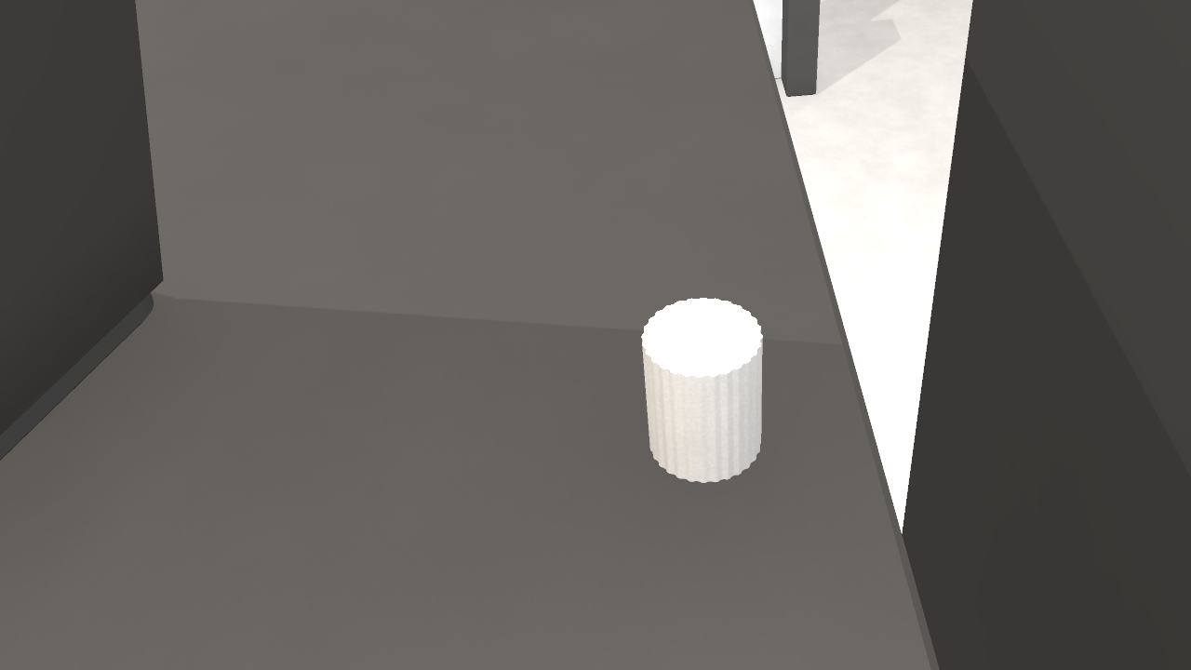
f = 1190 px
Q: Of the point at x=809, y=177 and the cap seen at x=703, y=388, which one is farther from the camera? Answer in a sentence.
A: It would be the point at x=809, y=177.
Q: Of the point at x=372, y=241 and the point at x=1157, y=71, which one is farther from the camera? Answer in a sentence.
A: It would be the point at x=1157, y=71.
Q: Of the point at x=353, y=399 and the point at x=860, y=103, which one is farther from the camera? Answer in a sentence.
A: It would be the point at x=860, y=103.
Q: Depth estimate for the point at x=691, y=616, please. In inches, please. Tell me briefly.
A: Maybe 8.9 inches.
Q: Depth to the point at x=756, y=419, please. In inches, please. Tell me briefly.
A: Roughly 9.8 inches from the viewpoint.
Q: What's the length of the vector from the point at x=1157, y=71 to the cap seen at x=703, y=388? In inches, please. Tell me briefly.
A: roughly 13.1 inches
